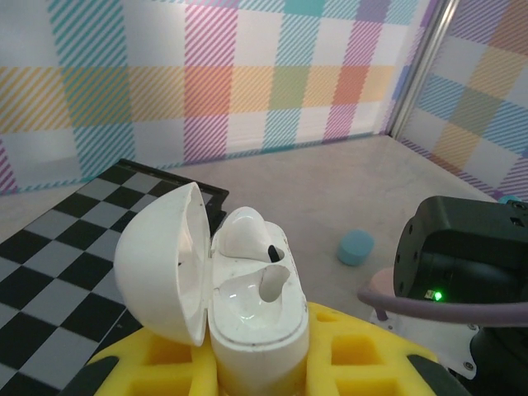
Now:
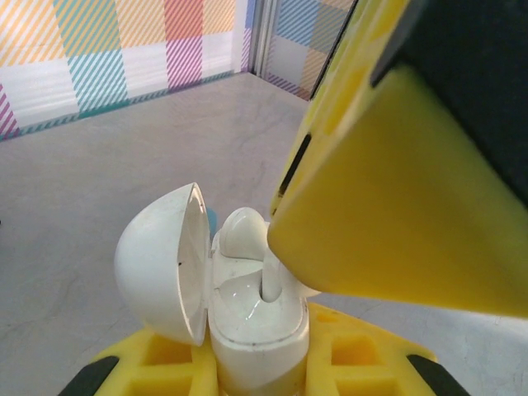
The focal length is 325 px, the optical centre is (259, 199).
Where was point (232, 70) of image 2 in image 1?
[372, 131]
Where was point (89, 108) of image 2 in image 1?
[268, 147]
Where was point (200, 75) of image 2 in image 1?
[348, 132]
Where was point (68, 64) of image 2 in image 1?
[267, 115]
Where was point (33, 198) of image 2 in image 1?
[242, 202]
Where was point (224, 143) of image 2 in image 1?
[371, 189]
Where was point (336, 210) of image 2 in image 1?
out of view
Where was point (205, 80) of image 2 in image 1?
[351, 137]
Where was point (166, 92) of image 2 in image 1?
[320, 143]
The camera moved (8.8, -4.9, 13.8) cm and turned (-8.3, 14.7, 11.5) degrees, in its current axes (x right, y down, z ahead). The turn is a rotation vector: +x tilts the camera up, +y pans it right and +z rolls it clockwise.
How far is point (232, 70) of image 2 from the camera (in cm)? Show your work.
Match in image 1: (372, 131)
Lens distortion: small
With the camera's turn undone = (372, 131) rotated by (8.3, -14.7, -11.5) degrees = (268, 72)
Disparity in x = 268 − 232 = 36 px
Pixels from centre = 268 − 259 = 9 px
Depth = (focal length × move right − pixels from centre × move ahead) ÷ disparity = (325 × 8.8 − 9 × 13.8) ÷ 36 = (2860 − 124.2) ÷ 36 = 2735.8 ÷ 36 = 76.0 cm
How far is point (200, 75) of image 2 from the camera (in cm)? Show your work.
Match in image 1: (348, 132)
Lens distortion: small
With the camera's turn undone = (348, 132) rotated by (8.3, -14.7, -11.5) degrees = (245, 76)
Disparity in x = 245 − 200 = 45 px
Pixels from centre = 245 − 259 = -14 px
Depth = (focal length × move right − pixels from centre × move ahead) ÷ disparity = (325 × 8.8 − (-14) × 13.8) ÷ 45 = (2860 − (-193.2)) ÷ 45 = 3053.2 ÷ 45 = 67.8 cm
